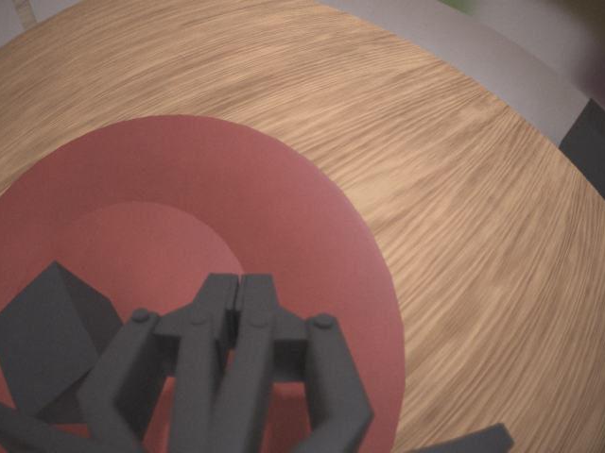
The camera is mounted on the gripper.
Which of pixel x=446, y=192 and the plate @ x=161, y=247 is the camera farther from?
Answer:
Pixel x=446, y=192.
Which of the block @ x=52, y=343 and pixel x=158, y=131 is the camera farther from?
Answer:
Pixel x=158, y=131.
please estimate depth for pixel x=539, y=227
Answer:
Roughly 13.8 centimetres.
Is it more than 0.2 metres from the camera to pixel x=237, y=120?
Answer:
No.
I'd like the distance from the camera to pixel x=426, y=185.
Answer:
Roughly 14.6 centimetres.
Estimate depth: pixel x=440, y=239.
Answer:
Roughly 12.9 centimetres.
